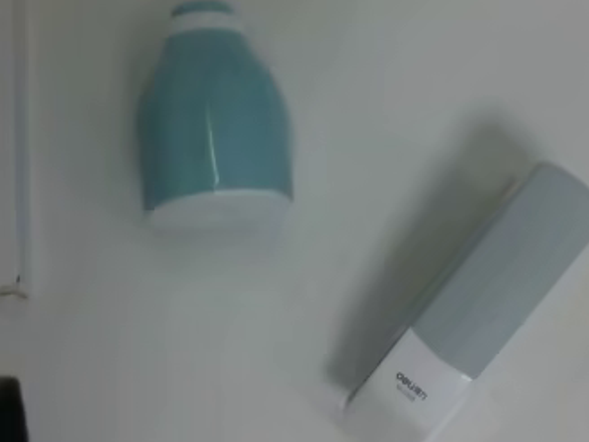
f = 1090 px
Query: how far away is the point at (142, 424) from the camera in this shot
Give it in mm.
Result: around 491mm
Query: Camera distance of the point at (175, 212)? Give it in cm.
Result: around 43.9cm
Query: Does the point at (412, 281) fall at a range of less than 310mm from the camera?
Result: no
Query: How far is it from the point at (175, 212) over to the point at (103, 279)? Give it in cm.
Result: around 8.0cm
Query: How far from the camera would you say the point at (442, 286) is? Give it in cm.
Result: around 43.6cm
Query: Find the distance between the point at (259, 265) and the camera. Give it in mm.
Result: around 503mm
